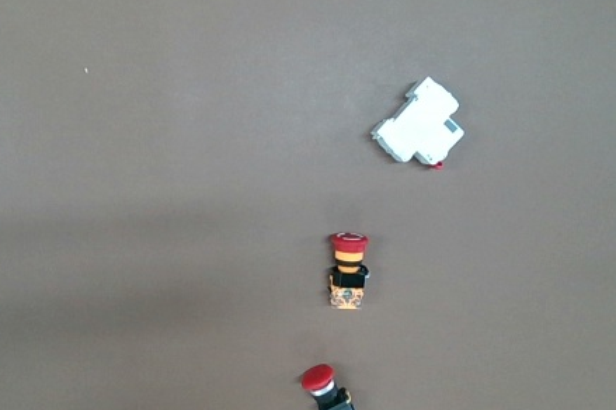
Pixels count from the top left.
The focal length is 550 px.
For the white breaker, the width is 0.083 m.
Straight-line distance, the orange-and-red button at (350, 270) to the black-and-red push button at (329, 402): 0.150 m.
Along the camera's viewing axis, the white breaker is 0.535 m out.
